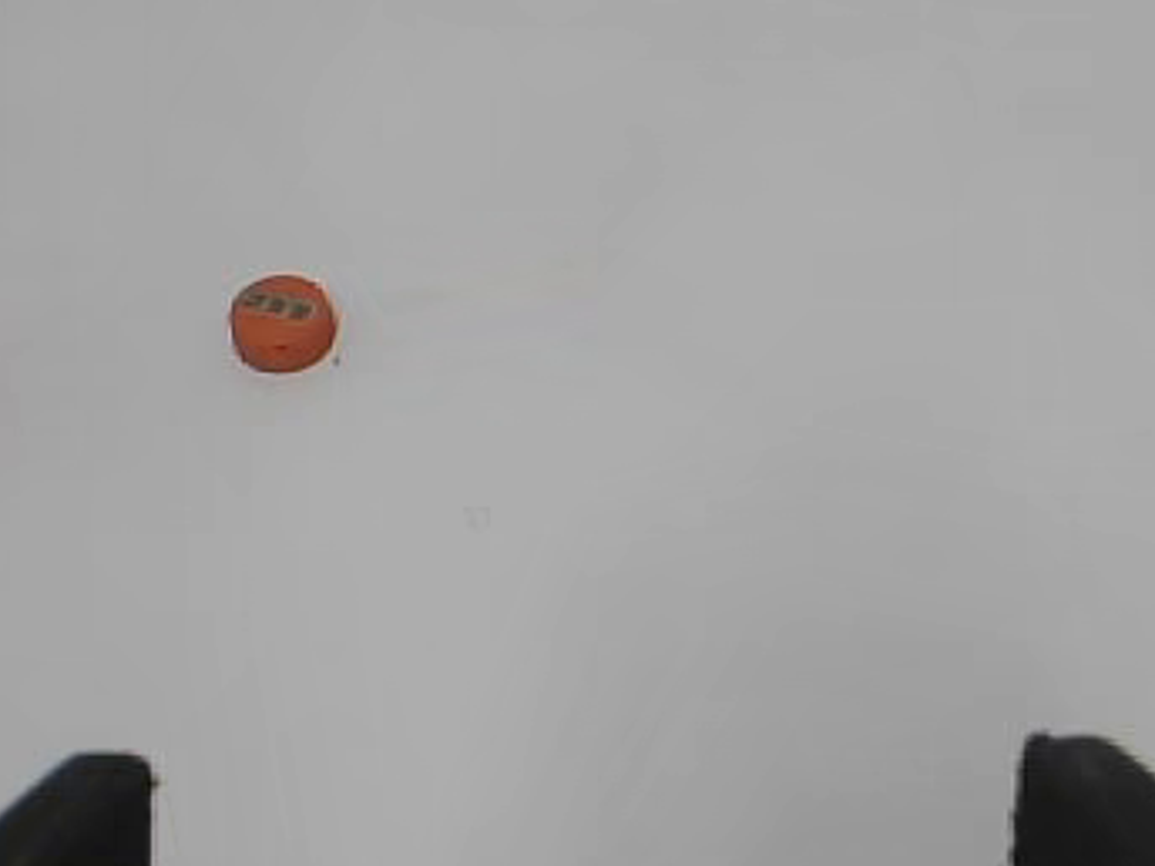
To fit around the cap, the fingers should spread 3.1 centimeters.
The cap appears at a camera distance of 47.2 centimeters.
